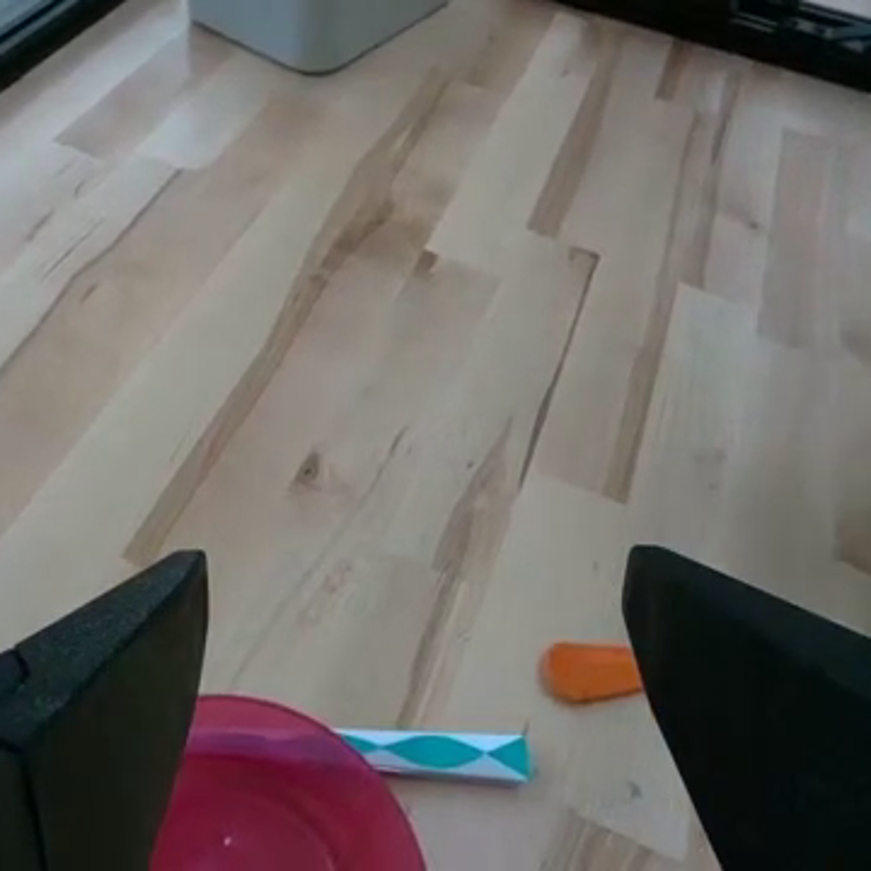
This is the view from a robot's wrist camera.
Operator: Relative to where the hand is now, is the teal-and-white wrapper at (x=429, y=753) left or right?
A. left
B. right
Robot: B. right
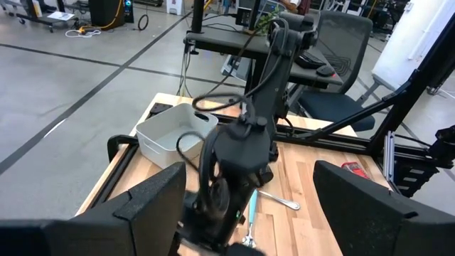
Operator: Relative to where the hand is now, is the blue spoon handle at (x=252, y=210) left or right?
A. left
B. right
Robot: B. right
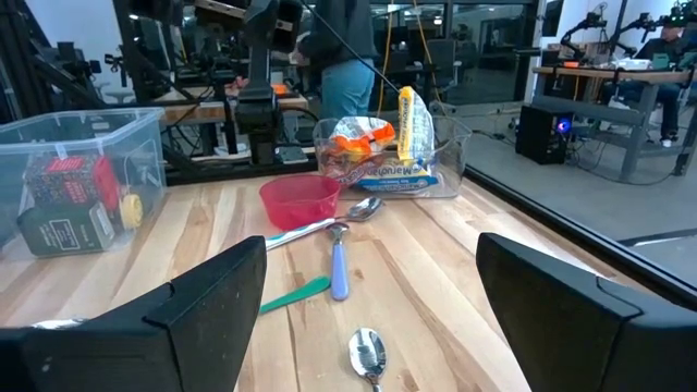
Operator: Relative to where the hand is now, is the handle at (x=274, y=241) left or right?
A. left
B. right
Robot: A. left
